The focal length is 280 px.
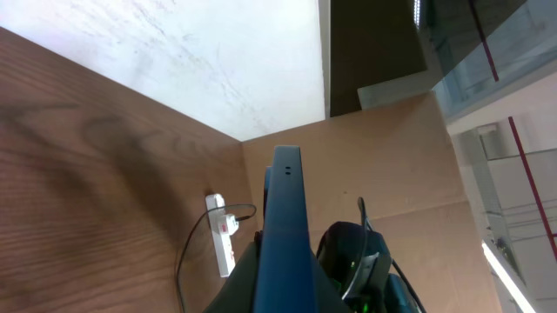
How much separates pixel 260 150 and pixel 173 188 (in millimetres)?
584

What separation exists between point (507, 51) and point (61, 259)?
3546 mm

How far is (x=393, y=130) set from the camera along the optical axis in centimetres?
104.4

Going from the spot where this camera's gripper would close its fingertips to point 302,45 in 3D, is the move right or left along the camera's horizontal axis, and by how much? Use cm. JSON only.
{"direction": "right", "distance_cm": 4.0}

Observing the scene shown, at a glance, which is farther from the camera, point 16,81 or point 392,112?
point 392,112

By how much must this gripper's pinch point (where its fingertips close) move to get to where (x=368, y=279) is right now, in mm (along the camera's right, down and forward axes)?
(92, 92, 194)

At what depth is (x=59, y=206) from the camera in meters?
0.328

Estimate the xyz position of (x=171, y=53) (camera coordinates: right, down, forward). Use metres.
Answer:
(-0.170, -0.161, 0.437)

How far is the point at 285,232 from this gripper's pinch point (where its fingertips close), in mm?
16

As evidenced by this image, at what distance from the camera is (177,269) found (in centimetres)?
52.8

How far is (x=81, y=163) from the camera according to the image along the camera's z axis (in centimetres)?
37.2

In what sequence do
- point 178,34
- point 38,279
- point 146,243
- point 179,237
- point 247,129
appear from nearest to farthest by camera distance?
1. point 38,279
2. point 178,34
3. point 146,243
4. point 179,237
5. point 247,129

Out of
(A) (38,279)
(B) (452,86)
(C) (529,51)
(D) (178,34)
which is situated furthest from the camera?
(B) (452,86)

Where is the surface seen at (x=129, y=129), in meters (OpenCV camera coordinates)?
(-0.262, -0.047, 0.487)

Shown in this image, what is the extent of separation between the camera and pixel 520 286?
2.493 m

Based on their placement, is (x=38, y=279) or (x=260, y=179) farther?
(x=260, y=179)

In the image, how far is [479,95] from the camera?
9.095ft

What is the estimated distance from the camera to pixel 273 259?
0.075 meters

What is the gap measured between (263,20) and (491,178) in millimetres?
3400

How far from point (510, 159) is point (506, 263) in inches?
40.34

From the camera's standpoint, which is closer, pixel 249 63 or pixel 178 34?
pixel 178 34

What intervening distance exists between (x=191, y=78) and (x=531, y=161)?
3.321 metres

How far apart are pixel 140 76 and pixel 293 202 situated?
483 millimetres

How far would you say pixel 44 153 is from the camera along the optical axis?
0.325 m

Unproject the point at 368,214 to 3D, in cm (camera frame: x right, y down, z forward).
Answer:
(32.5, 21.1, 104.1)

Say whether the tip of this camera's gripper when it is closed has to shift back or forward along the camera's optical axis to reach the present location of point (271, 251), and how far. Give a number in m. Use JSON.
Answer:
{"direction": "back", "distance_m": 0.018}

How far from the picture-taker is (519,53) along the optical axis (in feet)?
8.350
